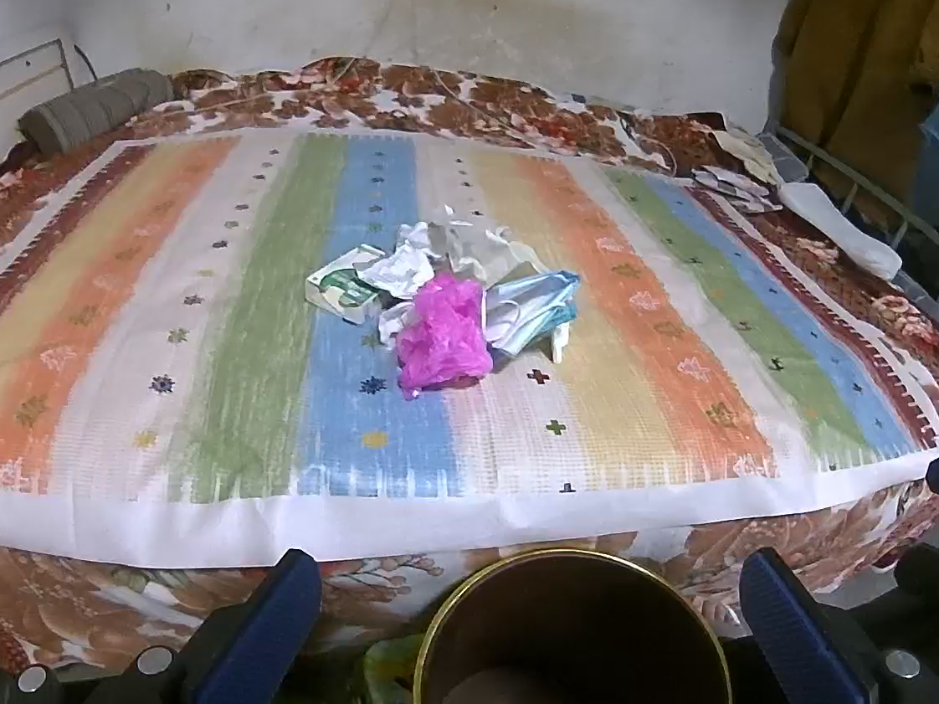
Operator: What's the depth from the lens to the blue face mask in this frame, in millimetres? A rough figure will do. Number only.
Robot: 422
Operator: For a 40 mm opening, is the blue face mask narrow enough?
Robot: No
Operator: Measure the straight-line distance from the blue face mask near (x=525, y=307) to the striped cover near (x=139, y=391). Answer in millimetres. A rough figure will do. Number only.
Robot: 341
